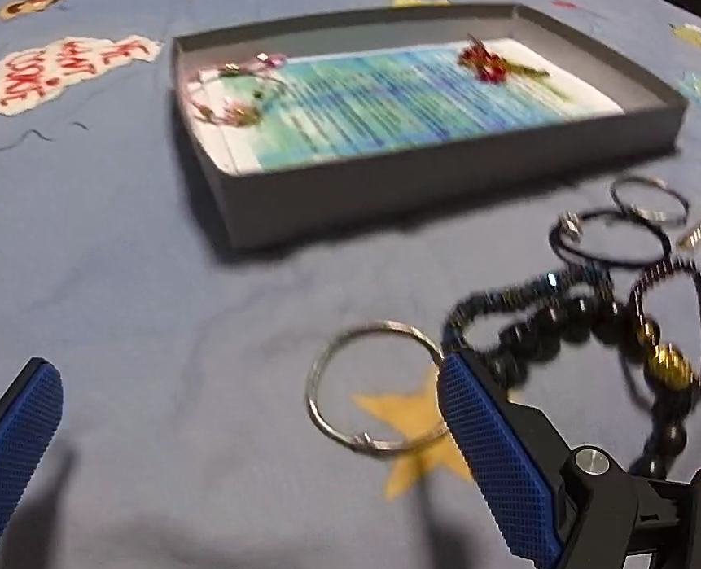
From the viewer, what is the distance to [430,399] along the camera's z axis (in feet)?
0.498

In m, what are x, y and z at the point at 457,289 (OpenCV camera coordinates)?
(0.040, 0.002, 0.185)

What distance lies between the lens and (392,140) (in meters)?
0.258

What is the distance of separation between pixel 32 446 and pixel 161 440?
4.7 cm

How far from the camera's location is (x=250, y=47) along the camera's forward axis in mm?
312

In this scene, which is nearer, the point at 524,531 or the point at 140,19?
the point at 524,531

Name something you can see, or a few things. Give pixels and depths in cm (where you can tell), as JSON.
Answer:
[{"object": "silver ring bangle", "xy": [374, 387]}, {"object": "bed", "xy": [89, 257], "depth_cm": 18.3}]

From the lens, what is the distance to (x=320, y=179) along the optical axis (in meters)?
0.182

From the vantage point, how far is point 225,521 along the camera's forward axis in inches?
4.62

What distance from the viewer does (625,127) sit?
23.5 cm

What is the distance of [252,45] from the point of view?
0.312m

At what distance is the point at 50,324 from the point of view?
155mm

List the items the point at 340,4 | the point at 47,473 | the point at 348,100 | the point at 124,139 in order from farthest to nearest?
the point at 340,4 → the point at 348,100 → the point at 124,139 → the point at 47,473

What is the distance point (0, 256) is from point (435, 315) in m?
0.179

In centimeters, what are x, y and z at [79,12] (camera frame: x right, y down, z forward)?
(-29.6, -30.5, 44.1)

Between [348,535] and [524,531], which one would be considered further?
[348,535]

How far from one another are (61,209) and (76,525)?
0.500ft
